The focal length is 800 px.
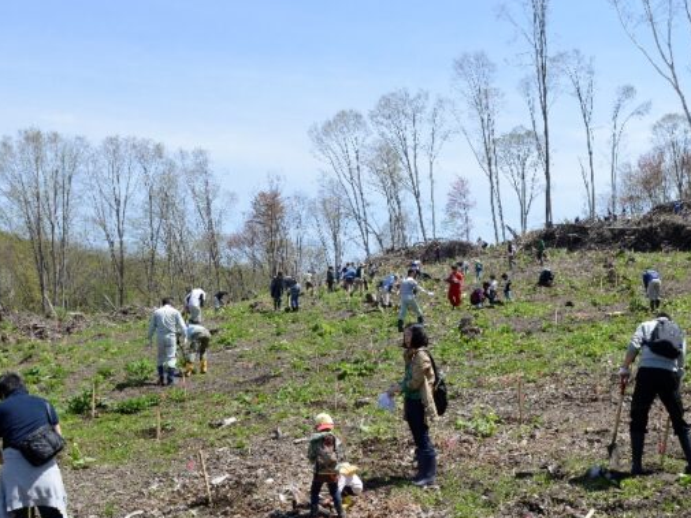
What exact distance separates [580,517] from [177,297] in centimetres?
6551

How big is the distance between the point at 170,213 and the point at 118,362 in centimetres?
4601

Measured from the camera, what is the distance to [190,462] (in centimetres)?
1179

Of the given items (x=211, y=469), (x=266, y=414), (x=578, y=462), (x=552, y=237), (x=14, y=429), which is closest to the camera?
(x=14, y=429)

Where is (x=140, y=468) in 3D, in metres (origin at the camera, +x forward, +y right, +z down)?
(11.92, -2.97, 3.08)

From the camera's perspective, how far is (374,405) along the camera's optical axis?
14158mm

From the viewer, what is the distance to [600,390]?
43.5 feet

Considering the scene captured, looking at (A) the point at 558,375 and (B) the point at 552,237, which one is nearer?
(A) the point at 558,375

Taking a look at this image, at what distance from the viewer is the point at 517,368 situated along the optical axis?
52.0 ft

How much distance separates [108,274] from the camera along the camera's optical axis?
76213 millimetres

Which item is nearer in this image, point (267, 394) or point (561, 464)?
point (561, 464)

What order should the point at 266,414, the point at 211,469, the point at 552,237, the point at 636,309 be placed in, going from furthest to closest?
the point at 552,237, the point at 636,309, the point at 266,414, the point at 211,469

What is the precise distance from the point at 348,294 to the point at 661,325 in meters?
27.1

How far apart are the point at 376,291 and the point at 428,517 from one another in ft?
82.1

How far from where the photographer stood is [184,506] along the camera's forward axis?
389 inches

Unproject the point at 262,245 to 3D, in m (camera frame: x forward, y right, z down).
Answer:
(72.51, -7.28, -1.14)

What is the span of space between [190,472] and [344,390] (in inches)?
188

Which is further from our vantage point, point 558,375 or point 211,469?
point 558,375

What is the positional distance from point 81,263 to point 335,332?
5550 cm

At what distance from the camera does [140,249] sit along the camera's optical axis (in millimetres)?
68339

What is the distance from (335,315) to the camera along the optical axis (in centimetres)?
2911

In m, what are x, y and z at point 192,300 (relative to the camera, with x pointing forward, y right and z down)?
(24.52, -4.53, 1.27)

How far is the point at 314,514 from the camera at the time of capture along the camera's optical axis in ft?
28.8
